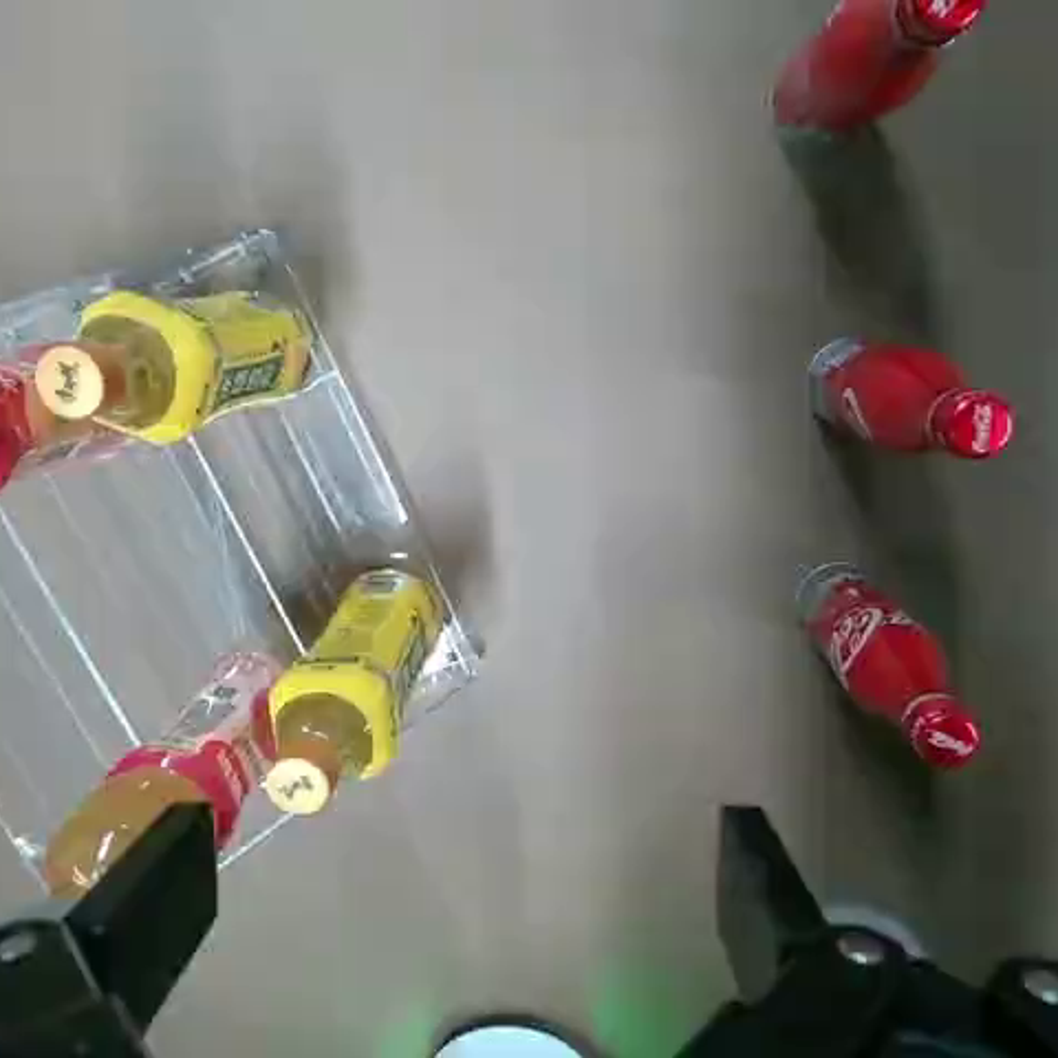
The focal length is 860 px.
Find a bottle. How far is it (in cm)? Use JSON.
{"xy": [340, 704], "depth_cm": 41.0}
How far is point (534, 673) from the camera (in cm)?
59.4
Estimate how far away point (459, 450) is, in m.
0.553
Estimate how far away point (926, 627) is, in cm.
56.1
